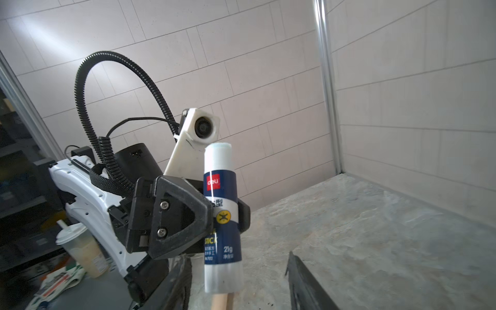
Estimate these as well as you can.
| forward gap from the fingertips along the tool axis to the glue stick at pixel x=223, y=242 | 0.015 m |
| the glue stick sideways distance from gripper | left by 0.009 m |
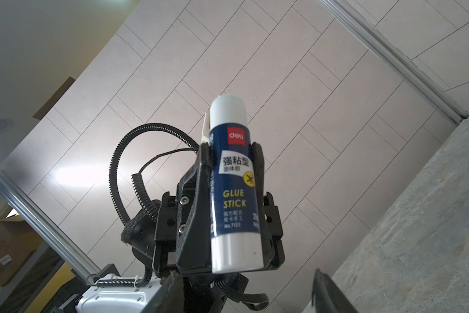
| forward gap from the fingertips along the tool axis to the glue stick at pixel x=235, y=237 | 0.016 m |
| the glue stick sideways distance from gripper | left by 0.004 m |
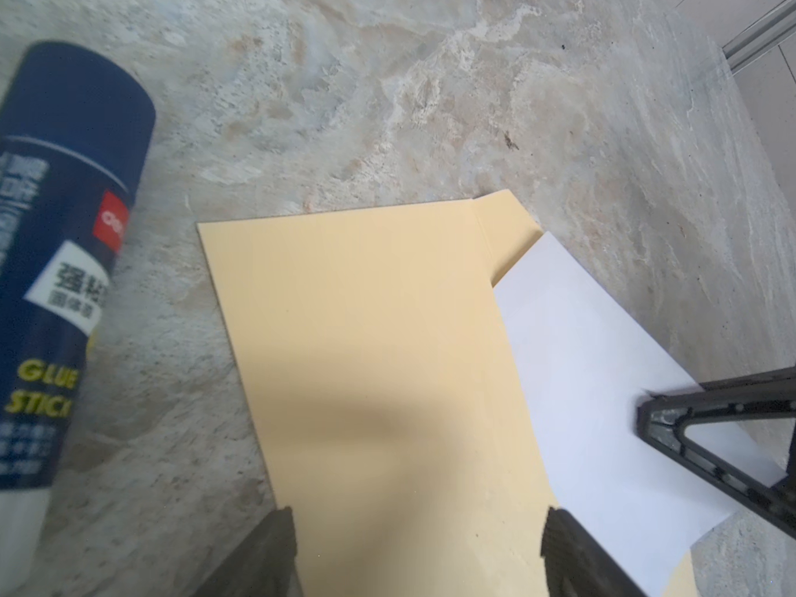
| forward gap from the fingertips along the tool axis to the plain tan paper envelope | 0.052 m |
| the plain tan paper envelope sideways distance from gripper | left by 0.017 m |
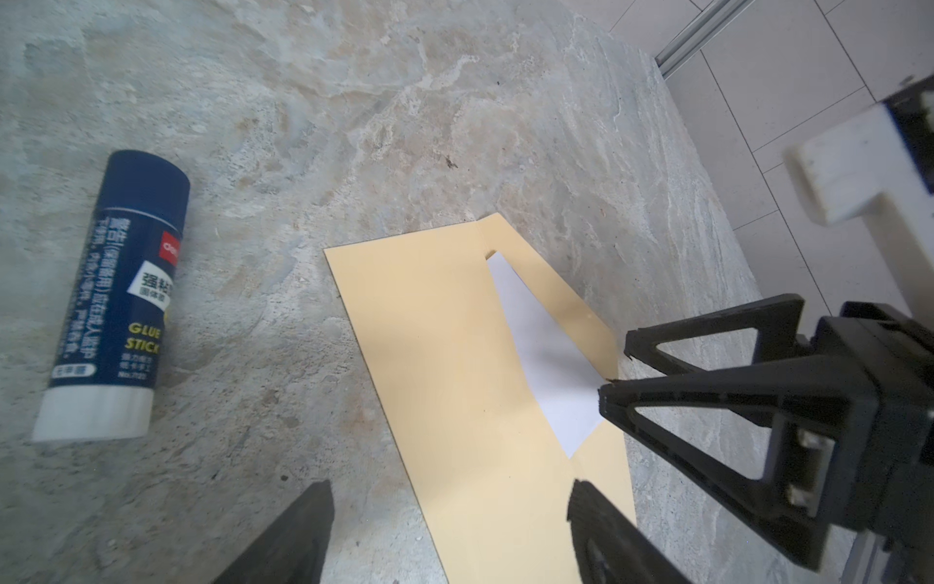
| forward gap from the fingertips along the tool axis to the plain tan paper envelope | 0.065 m |
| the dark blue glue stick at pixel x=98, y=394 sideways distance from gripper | left by 0.107 m |
